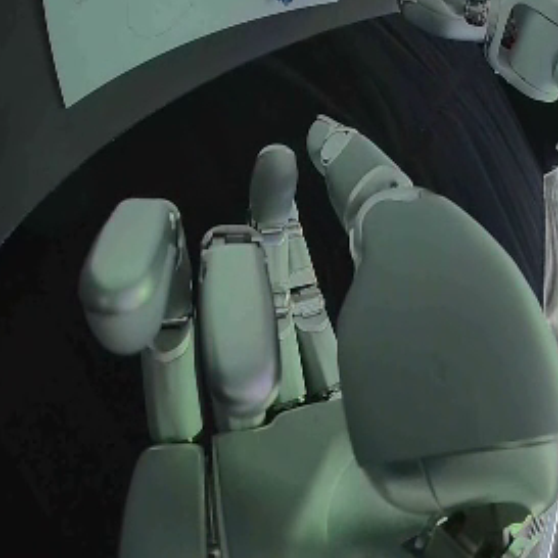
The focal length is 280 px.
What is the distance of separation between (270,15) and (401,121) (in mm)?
882

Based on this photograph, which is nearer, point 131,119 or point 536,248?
point 131,119

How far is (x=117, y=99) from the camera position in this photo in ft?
0.764

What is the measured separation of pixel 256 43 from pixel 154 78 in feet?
0.511

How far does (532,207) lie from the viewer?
1401 millimetres

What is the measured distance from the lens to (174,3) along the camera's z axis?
0.180m

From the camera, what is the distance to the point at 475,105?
131.8 centimetres

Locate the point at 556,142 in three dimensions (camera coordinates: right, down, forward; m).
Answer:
(2.580, -1.009, 1.553)

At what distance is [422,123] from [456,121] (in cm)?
36.9

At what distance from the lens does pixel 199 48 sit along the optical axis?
0.868 ft

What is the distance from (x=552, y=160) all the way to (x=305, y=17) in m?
2.942

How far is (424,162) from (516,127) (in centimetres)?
167.6

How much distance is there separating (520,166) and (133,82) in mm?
2334

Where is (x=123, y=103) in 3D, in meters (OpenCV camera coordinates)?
(-0.167, -0.134, 0.244)

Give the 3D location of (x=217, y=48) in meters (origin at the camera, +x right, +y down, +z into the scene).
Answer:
(-0.086, -0.216, 0.287)

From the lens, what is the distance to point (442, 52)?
1303 millimetres

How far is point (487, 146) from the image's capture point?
1.261 metres

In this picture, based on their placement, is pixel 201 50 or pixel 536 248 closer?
pixel 201 50

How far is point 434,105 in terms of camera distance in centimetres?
110.8

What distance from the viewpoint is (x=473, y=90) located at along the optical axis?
4.457 feet
